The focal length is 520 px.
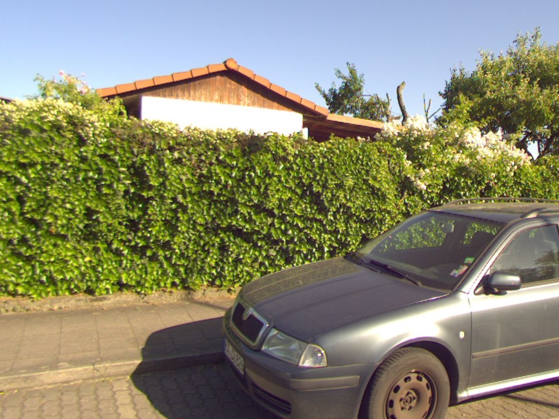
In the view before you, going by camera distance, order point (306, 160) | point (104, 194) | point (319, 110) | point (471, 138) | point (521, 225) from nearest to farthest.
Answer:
point (521, 225) → point (104, 194) → point (306, 160) → point (471, 138) → point (319, 110)

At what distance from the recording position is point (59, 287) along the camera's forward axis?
6.04 meters

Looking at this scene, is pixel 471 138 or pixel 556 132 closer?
pixel 471 138

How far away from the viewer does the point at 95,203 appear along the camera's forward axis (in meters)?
6.04

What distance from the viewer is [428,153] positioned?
7462mm

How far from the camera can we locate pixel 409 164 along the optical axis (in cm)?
732

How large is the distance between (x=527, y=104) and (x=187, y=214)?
7977mm

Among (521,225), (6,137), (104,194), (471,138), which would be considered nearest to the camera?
(521,225)

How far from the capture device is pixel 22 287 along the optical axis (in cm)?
585

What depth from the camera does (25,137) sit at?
576 cm

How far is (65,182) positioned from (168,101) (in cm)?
480

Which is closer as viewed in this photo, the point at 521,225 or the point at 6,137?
the point at 521,225

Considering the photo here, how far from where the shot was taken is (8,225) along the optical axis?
5783 millimetres

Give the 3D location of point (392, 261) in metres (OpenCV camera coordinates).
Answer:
(0.83, 0.37, 3.78)

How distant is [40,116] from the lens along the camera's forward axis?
583 cm

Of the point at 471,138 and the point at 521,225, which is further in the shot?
the point at 471,138

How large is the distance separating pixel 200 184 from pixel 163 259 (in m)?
0.95

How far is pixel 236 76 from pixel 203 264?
5260 millimetres

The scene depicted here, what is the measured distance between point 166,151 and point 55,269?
1.68 m

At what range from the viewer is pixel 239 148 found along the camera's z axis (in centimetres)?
647

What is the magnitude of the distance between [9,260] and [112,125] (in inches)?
67.8

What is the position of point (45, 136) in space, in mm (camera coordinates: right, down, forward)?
(-2417, -735, 5864)

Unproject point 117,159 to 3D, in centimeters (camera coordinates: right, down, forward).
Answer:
(-176, -54, 610)
